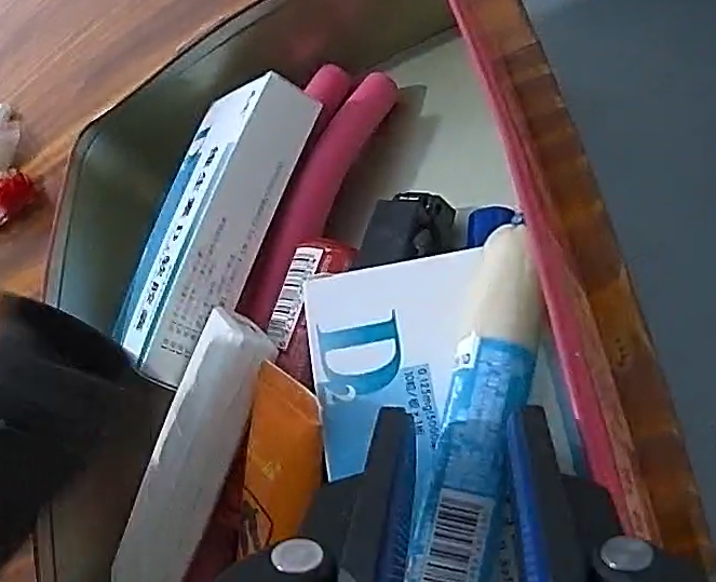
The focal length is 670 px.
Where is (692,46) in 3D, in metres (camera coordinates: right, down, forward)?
(0.589, -0.438, 1.022)

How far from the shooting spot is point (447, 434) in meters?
0.13

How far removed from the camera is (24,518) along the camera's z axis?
0.422 feet

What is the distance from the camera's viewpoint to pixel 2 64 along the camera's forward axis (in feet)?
1.94

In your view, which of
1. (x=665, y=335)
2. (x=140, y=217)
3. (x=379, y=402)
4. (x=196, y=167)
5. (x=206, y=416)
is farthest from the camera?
(x=665, y=335)

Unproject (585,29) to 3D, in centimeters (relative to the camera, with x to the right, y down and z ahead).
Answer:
(42.8, -50.5, 115.5)

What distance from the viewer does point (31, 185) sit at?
0.41 metres

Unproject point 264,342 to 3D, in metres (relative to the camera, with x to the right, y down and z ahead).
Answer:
(-0.025, 0.014, 0.178)

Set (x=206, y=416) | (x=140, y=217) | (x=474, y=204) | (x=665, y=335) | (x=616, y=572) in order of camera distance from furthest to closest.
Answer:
(x=665, y=335) → (x=140, y=217) → (x=474, y=204) → (x=206, y=416) → (x=616, y=572)

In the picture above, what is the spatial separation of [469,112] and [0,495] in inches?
7.58

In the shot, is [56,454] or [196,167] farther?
[196,167]

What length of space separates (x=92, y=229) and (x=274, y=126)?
100mm

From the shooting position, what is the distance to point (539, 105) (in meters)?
0.22

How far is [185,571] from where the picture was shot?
17.3cm

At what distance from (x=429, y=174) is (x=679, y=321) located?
0.79 m

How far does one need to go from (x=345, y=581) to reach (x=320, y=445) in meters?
0.07

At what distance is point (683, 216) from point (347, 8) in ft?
2.81

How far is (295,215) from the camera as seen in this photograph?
22.7 cm

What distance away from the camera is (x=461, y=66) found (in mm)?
242

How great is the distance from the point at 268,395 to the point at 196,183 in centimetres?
10.1

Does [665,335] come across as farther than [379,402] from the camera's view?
Yes

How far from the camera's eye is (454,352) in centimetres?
15.3
